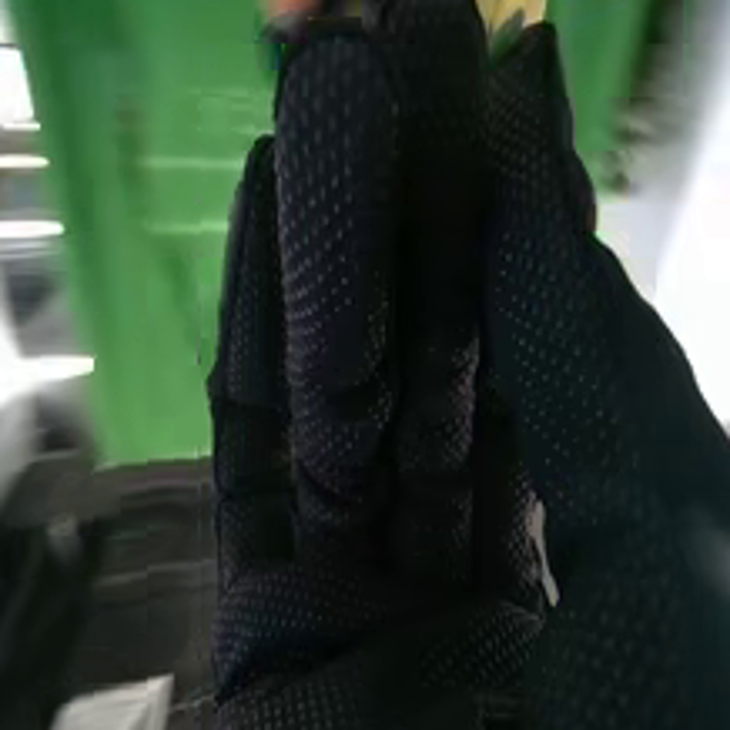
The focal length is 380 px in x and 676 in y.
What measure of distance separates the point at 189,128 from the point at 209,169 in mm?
87

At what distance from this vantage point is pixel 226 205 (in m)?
1.278

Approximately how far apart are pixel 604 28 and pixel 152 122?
1461 mm

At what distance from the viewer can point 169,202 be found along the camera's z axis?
48.39 inches

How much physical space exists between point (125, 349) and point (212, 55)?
0.646 metres

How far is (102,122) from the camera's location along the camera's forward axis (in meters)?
1.119

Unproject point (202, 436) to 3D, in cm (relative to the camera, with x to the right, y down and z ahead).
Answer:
(-63.4, 15.8, 147.2)

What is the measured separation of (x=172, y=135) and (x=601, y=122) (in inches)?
57.68

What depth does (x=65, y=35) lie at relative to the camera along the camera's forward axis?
104.2 cm

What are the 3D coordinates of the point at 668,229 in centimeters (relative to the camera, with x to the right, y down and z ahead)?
(185.3, -46.7, 229.0)

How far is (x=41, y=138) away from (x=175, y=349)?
19.82 inches

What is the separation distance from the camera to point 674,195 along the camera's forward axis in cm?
223.6

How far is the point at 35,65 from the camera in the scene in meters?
1.038

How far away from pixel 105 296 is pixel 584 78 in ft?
5.489

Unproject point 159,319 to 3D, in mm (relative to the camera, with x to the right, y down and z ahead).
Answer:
(-722, -89, 1319)

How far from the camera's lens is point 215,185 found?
125.4 centimetres

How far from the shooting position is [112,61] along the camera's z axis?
1090 millimetres

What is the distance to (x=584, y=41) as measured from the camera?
1243 millimetres
